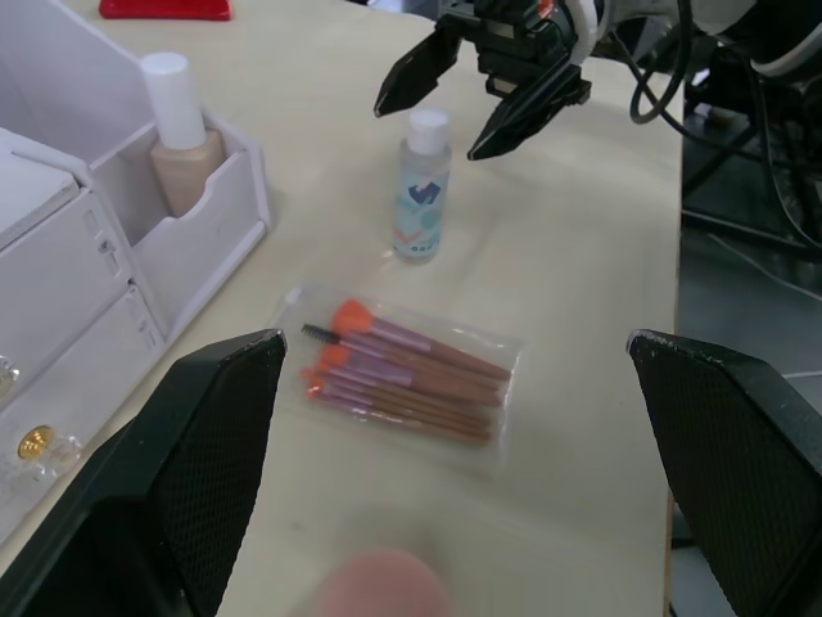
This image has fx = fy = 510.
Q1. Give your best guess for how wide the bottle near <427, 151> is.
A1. 2.8 centimeters

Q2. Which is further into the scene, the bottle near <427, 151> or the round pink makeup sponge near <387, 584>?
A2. the bottle

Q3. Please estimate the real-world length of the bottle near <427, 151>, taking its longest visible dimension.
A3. 10.1 centimeters

